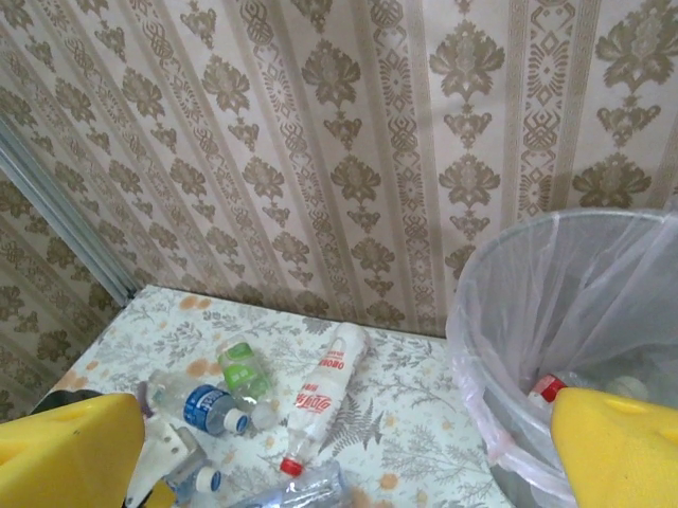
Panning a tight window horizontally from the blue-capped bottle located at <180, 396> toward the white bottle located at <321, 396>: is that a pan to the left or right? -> right
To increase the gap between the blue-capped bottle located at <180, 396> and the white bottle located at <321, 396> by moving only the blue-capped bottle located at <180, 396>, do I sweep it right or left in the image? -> left
